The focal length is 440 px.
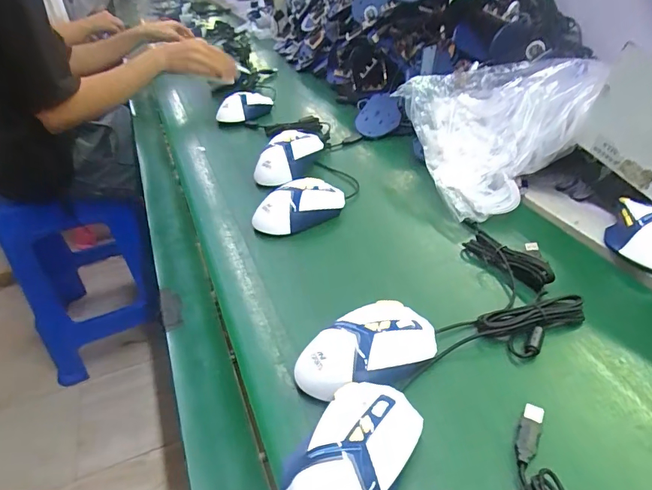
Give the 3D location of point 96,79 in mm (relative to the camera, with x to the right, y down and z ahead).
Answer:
(-508, -367, 967)

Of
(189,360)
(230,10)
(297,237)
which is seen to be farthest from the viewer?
(230,10)

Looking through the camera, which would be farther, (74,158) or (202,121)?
(74,158)

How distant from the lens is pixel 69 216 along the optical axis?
1133 mm

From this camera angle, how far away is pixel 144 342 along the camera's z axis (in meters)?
1.407

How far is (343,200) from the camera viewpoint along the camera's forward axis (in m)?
0.588

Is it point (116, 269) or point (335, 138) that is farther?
point (116, 269)

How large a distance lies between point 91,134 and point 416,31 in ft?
2.594

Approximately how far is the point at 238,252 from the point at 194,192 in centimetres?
20.5

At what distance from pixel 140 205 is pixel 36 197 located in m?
0.240

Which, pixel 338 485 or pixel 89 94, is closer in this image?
pixel 338 485

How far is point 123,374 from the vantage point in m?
1.348

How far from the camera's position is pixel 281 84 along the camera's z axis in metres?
1.169

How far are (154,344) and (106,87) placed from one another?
2.569 ft

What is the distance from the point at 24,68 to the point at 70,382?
92.9 cm

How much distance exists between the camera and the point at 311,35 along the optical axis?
1.278 metres

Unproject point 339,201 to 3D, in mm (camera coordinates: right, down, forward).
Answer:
(19, -58, 583)

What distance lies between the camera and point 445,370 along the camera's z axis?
1.241 feet

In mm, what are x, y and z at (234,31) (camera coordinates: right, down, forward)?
(-365, -855, 1747)

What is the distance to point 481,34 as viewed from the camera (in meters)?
0.788

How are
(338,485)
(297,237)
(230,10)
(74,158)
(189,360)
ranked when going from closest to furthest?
(338,485), (189,360), (297,237), (74,158), (230,10)

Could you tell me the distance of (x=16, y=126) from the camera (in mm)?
988

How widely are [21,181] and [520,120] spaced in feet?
3.620
